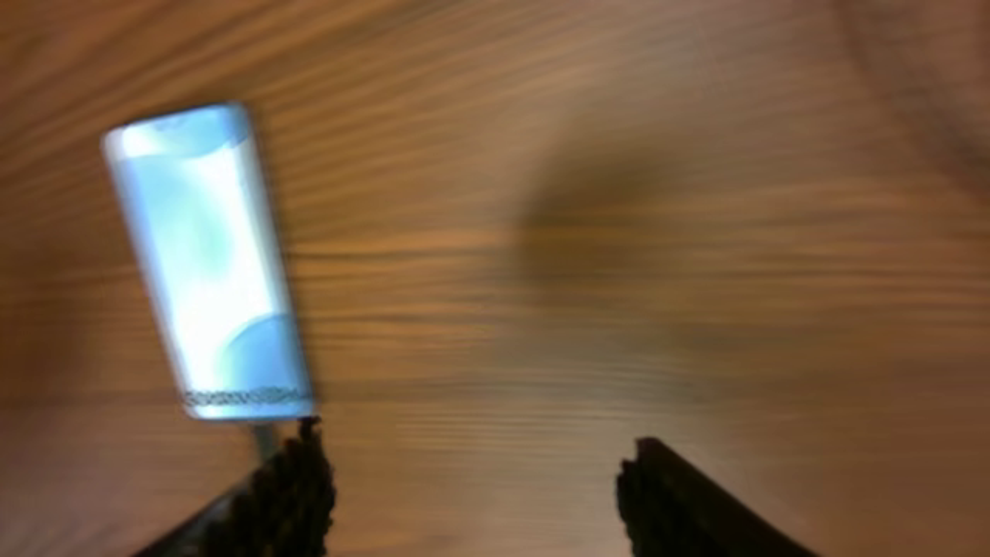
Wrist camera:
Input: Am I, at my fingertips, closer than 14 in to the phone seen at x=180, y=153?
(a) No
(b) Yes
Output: (b)
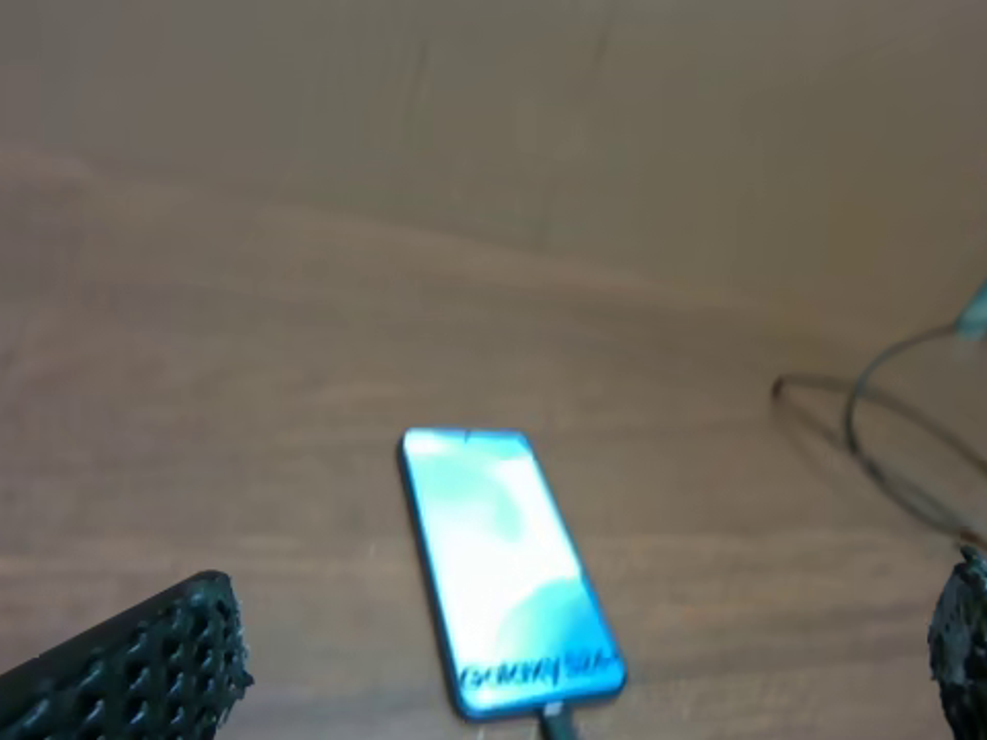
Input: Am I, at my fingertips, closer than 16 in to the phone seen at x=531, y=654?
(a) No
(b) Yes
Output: (b)
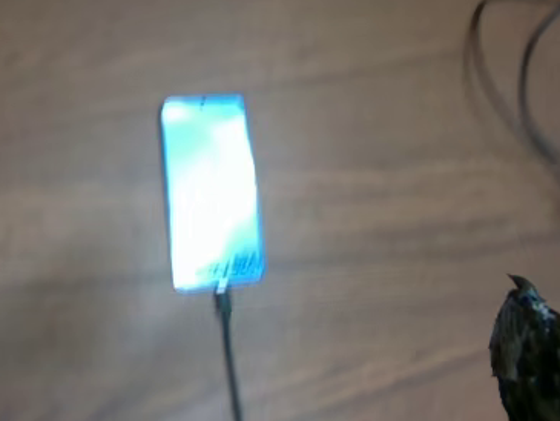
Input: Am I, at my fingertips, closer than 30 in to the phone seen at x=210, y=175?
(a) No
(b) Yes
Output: (b)
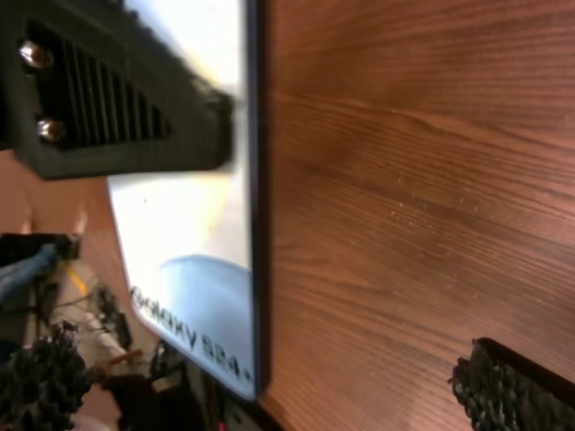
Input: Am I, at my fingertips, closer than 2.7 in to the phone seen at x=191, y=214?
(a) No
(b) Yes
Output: (b)
